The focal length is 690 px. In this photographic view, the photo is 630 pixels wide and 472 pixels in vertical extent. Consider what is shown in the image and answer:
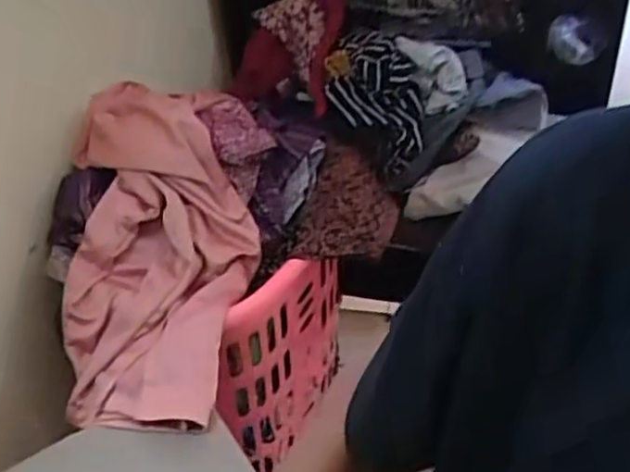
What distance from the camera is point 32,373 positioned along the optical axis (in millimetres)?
991

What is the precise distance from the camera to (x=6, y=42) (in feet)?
3.438

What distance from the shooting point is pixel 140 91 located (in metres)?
1.049

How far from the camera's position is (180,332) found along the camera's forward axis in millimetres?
835

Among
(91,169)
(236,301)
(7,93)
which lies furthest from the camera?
(7,93)

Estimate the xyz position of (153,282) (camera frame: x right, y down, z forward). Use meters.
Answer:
(-0.217, 0.063, 0.923)

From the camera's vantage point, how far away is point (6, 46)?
3.486 feet

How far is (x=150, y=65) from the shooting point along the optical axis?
3.694ft

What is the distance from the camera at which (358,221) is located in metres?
0.941

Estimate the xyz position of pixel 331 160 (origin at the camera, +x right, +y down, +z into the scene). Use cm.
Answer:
(2.4, -11.3, 103.6)

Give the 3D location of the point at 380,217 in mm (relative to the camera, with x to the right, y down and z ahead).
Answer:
(89, -25, 946)

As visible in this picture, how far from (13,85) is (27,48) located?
0.408 feet

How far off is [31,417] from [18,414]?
0.073ft

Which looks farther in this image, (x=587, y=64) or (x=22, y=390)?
(x=587, y=64)

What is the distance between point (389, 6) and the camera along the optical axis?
1.346 m

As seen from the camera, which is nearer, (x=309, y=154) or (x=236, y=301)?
(x=236, y=301)

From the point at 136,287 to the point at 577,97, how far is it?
34.70 inches

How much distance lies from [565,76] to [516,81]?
9.2cm

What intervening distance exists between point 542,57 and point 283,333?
72.4 cm

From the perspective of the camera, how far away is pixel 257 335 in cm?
90.7

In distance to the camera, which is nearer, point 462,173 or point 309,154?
point 309,154

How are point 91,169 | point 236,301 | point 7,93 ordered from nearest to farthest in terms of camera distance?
point 236,301 → point 91,169 → point 7,93

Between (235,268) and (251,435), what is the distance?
0.937 feet
